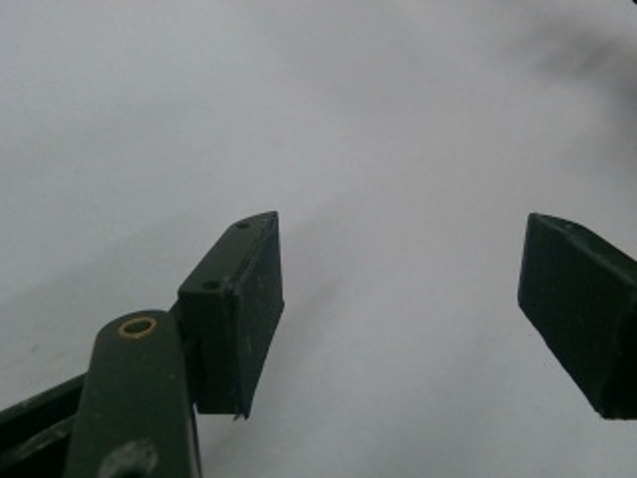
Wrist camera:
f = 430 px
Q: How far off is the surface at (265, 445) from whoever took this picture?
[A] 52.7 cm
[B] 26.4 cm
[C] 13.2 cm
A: [C] 13.2 cm
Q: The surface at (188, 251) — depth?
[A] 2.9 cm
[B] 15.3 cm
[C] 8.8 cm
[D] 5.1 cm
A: [B] 15.3 cm
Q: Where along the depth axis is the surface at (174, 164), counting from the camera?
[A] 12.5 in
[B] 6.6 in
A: [B] 6.6 in
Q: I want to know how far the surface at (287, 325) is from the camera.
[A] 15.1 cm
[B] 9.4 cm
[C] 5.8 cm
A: [A] 15.1 cm
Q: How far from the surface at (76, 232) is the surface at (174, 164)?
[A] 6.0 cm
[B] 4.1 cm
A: [B] 4.1 cm
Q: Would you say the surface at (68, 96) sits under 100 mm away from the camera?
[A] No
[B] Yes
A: [A] No
